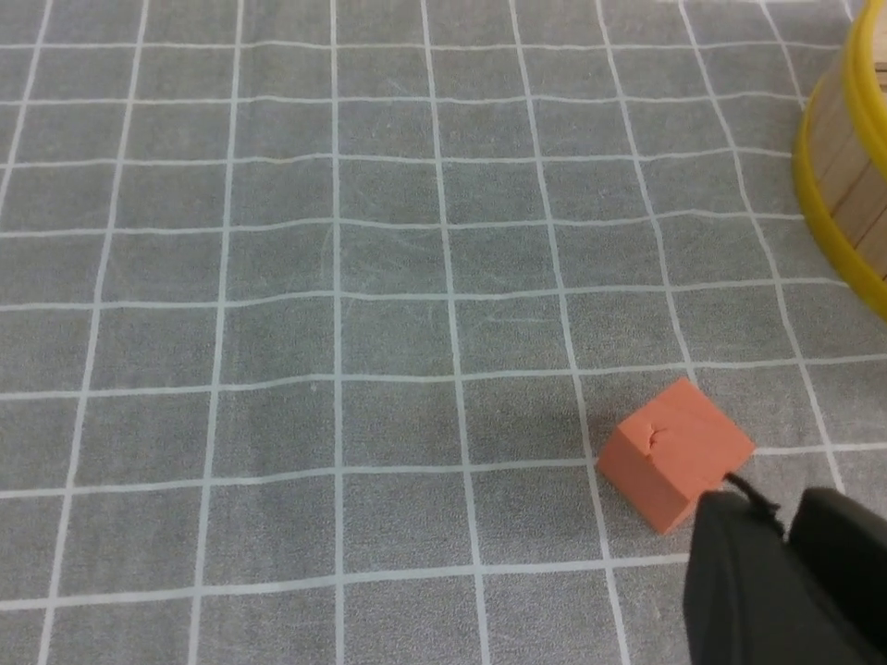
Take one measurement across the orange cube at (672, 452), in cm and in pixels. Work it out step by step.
True size ≈ 4.6 cm
Edges: (625, 497), (718, 410)
Apparent size = sqrt((718 - 625)^2 + (497 - 410)^2) = 127 px
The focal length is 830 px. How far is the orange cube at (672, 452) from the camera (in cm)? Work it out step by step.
Distance from the camera = focal length * true size / apparent size = 830 * 4.6 / 127 = 30.1 cm
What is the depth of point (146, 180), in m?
0.372
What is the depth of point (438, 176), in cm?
38.7
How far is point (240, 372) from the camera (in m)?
0.325
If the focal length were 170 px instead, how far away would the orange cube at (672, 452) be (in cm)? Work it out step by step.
Distance from the camera = focal length * true size / apparent size = 170 * 4.6 / 127 = 6.2 cm
